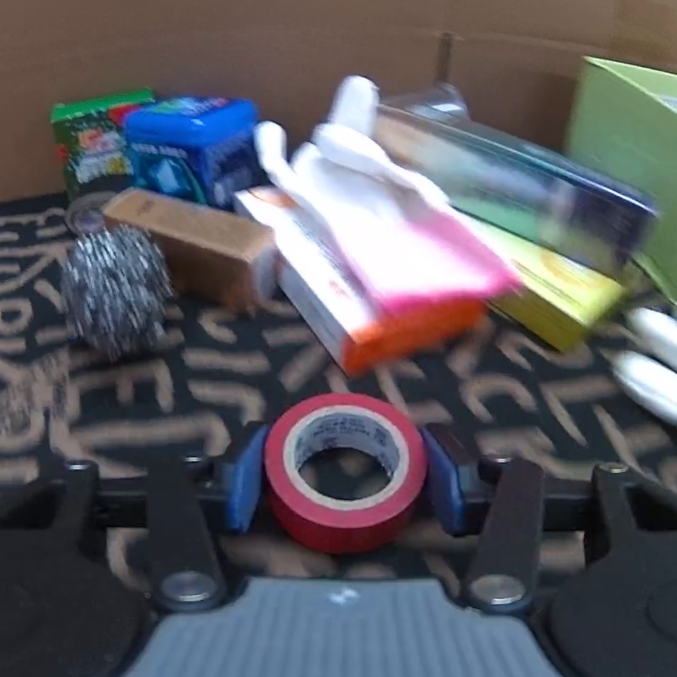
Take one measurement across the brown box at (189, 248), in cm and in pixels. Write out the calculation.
Actual span ≈ 3.8 cm
Edges: (176, 289), (203, 206)
Span in the image = √((203 - 176)² + (289 - 206)²) = 87 px
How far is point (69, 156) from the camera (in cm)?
26.5
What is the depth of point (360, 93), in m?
0.254
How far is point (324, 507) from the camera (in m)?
0.121
